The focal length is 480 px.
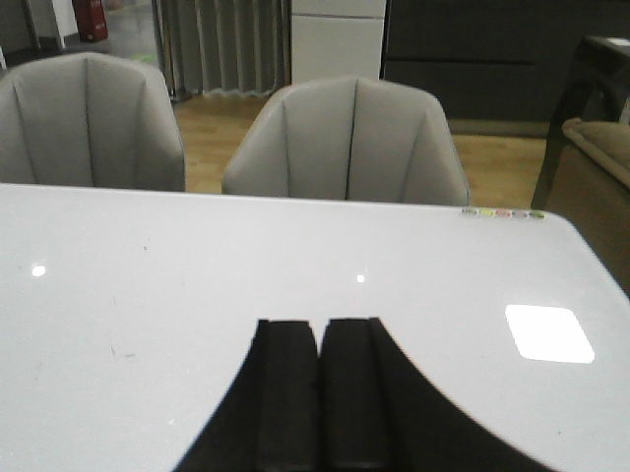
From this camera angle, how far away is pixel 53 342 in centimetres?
55.5

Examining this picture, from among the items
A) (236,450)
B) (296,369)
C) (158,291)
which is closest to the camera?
(236,450)

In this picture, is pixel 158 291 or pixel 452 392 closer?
pixel 452 392

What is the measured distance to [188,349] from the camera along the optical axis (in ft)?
1.808

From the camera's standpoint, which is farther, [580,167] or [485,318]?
[580,167]

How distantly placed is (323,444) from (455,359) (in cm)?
51.1

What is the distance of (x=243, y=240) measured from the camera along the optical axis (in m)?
0.750

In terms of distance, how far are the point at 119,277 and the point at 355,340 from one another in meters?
0.622

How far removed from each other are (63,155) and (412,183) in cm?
79.9

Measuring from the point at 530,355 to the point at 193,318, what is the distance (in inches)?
15.65

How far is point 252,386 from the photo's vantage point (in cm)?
8.8

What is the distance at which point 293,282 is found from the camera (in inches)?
26.09

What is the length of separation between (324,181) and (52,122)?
63.5 centimetres

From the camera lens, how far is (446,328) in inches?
23.29

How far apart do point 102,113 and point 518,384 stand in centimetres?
99.9

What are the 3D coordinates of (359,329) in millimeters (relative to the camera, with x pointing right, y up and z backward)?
(11, -23, -108)

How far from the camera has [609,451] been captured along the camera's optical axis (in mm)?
454

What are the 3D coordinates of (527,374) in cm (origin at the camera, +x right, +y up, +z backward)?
(23.5, -16.4, -53.4)

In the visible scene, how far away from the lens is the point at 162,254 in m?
0.713

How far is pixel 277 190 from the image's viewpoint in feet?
3.220

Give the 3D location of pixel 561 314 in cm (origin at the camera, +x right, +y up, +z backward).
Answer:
(31.6, -11.4, -62.0)

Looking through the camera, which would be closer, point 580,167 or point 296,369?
point 296,369

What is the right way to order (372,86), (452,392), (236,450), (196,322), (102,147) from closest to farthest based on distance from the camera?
(236,450)
(452,392)
(196,322)
(372,86)
(102,147)
